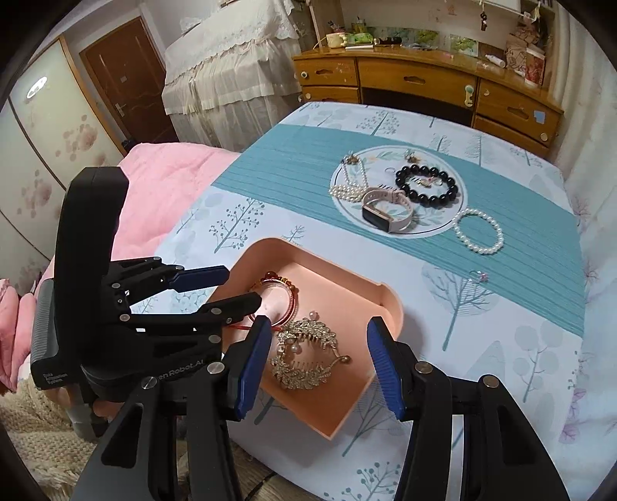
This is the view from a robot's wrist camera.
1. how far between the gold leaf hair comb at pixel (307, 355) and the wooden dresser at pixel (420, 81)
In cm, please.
99.6 centimetres
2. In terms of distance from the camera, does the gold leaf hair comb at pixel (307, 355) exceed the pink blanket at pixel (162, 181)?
no
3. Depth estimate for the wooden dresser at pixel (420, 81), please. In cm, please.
64.7 centimetres
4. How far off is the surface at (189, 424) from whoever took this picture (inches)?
1.8 inches
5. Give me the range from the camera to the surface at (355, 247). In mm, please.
282 millimetres
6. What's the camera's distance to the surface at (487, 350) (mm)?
189 millimetres
